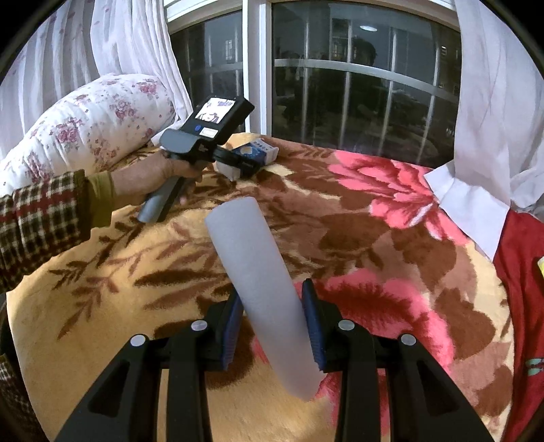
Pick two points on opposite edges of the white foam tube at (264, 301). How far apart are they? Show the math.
Actual size ~ 2.9 cm
Edge pixels: (245, 311), (294, 288)
Size in the image = sqrt((294 - 245)**2 + (311 - 288)**2) = 54 px
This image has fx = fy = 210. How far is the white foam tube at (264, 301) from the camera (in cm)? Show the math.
Depth = focal length * actual size / size in the image = 210 * 2.9 / 54 = 11.3 cm
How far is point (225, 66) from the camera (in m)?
0.48
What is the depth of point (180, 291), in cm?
20.8
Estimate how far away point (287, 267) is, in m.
0.23
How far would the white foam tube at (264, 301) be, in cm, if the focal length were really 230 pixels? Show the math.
Depth = focal length * actual size / size in the image = 230 * 2.9 / 54 = 12.4 cm
